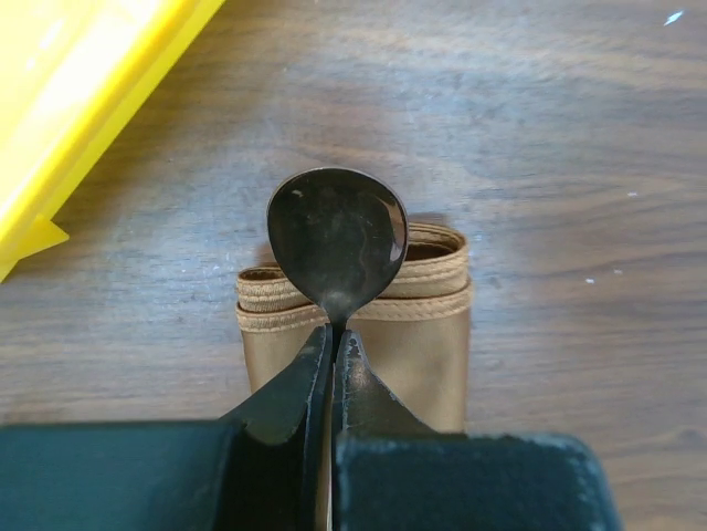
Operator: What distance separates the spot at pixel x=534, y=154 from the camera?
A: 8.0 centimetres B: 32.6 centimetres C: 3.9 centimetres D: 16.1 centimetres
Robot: D
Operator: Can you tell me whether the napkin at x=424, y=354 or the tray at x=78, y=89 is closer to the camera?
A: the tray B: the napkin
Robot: A
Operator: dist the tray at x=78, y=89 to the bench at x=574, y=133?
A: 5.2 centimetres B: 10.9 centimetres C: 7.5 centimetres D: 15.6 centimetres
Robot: D
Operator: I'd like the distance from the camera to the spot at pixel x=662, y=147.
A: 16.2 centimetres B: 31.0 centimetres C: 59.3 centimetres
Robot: A
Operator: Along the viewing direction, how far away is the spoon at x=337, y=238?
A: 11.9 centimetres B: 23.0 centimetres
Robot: A
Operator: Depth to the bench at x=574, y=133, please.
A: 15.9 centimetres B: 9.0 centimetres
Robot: A
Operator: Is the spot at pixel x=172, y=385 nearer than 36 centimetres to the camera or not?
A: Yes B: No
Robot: A
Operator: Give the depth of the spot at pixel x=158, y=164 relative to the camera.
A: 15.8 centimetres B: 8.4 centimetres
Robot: A
